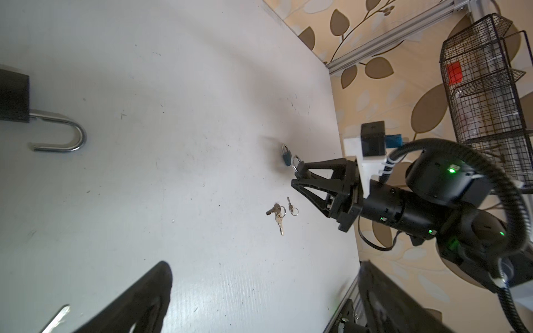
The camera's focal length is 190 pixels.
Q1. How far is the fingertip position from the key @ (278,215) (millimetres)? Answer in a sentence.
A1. From the fingertips, the distance to the key @ (278,215) comes to 256 millimetres.

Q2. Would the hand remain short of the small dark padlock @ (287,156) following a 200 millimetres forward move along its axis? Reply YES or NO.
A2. YES

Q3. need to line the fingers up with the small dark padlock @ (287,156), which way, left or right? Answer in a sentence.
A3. To bring the tool in line with the small dark padlock @ (287,156), nudge it right.

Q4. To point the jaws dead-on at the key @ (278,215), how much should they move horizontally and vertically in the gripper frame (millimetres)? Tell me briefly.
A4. You'd move 26 millimetres right and 145 millimetres down.

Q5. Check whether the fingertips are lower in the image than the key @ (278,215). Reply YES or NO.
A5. YES.

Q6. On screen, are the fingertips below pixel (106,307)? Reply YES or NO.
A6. NO.

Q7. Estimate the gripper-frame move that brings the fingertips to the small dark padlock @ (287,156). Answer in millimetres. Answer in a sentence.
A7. Move the gripper 50 millimetres right, 71 millimetres down and 295 millimetres forward.

